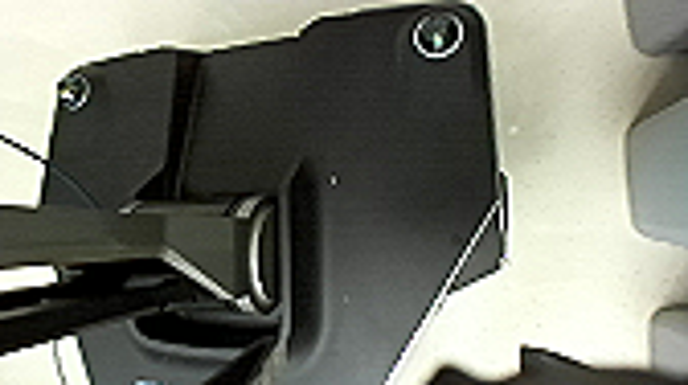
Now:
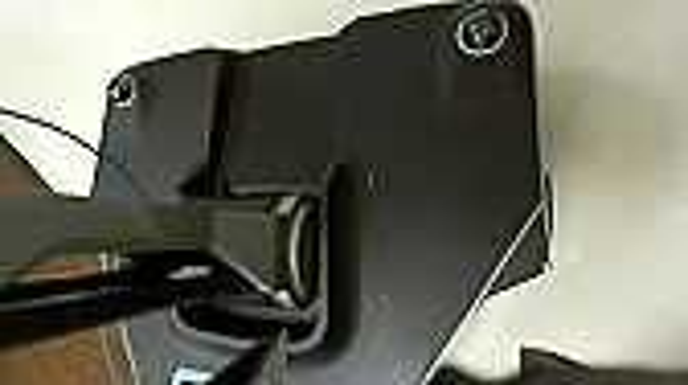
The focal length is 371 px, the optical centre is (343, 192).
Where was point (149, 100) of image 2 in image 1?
[101, 102]
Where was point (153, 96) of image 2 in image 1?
[105, 98]
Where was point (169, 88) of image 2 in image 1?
[122, 90]
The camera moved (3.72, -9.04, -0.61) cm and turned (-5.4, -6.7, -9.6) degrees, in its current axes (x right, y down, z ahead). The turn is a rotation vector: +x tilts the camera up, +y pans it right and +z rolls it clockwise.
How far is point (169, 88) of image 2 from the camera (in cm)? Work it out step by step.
Match in image 1: (122, 90)
Lens distortion: small
Without the rotation = (122, 90) rotated by (5.4, 6.7, 9.6) degrees = (193, 27)
Parallax in y = 27 - 88 = -61 px
Pixels from centre = 27 - 192 = -165 px
Depth = (focal length * move down - pixels from centre * move ahead) / parallax = (371 * (-9.04) - (-165) * (-0.61)) / (-61) = (-3353.84 - 100.65) / (-61) = -3454.49 / (-61) = 56.6 cm
